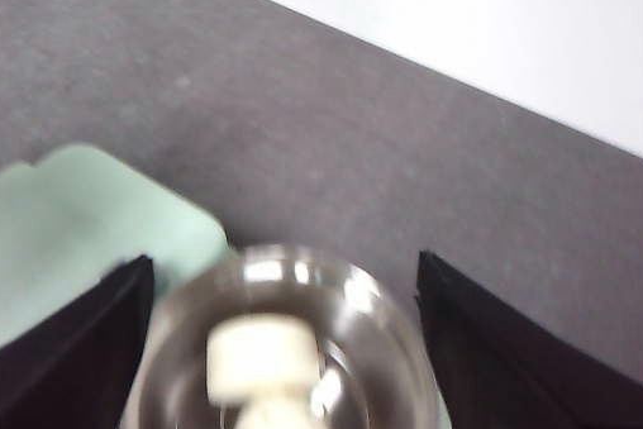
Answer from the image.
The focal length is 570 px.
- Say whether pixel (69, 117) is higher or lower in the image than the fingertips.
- higher
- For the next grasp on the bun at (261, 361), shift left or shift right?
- left
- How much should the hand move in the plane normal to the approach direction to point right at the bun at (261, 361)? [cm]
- 1.3 cm left; 14.6 cm down
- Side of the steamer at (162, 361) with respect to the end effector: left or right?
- left
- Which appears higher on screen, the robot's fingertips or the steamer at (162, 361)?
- the robot's fingertips
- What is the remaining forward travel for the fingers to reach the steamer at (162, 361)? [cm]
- 13.2 cm
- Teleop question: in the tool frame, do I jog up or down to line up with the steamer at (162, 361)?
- down
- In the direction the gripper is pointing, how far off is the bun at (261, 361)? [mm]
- 132 mm
